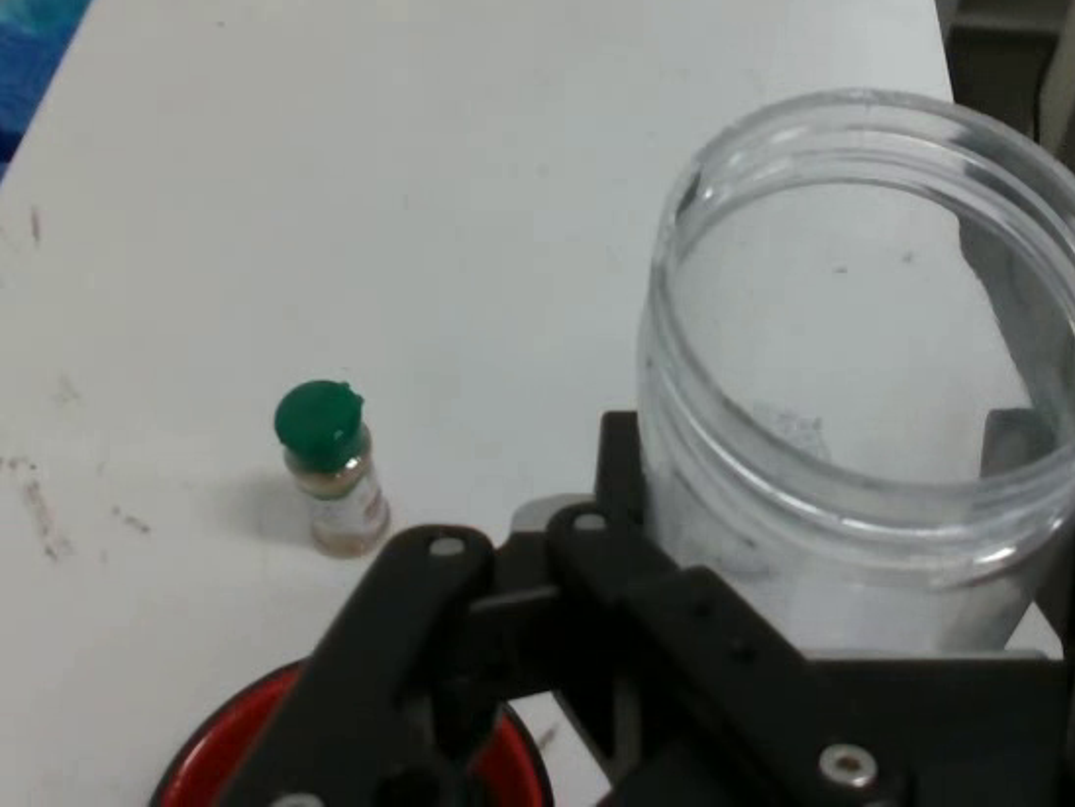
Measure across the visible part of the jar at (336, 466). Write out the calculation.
Physical span ≈ 3.3 cm
Endpoints: (295, 477), (372, 458)
Span in the image = √((372 − 295)² + (477 − 458)²) = 79 px
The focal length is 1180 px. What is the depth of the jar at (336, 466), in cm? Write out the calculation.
Distance = focal length × physical span / span in the image = 1180 × 3.3 / 79 = 49.3 cm
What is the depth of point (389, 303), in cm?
67.8
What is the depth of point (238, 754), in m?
0.478
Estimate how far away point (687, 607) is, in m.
0.117
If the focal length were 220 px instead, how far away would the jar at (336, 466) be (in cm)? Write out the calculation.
Distance = focal length × physical span / span in the image = 220 × 3.3 / 79 = 9.2 cm
